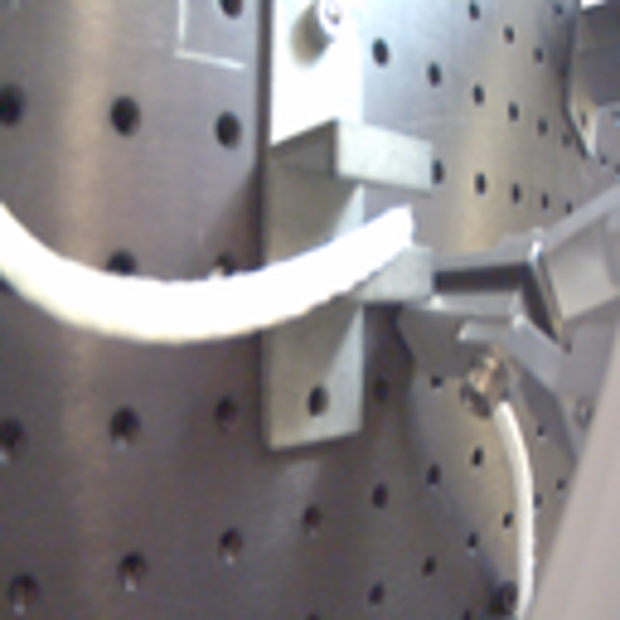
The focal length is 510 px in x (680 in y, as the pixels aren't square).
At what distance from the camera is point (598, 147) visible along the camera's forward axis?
241 millimetres

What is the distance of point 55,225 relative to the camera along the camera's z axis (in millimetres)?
90

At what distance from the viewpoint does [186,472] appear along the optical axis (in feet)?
0.357

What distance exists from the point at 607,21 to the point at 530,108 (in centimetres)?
7.3

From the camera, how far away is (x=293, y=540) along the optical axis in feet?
0.415

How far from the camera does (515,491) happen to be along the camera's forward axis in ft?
0.584

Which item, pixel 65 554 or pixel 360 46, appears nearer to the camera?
pixel 65 554

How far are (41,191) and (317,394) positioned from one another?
7.6 centimetres

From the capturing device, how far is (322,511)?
0.132m

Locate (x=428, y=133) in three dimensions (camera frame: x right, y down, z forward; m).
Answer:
(0.036, -0.043, 0.153)

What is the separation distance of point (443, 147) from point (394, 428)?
69mm

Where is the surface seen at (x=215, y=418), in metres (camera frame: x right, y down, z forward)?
(-0.024, 0.020, 0.123)

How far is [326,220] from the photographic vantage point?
125 mm

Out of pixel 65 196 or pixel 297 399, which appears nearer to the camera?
pixel 65 196

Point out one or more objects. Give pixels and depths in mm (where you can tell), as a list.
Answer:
- grey metal fixture bracket (317, 365): 125 mm
- cable (171, 288)

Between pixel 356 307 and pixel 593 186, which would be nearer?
pixel 356 307

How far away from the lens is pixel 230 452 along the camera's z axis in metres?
0.115

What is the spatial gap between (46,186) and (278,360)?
0.059m
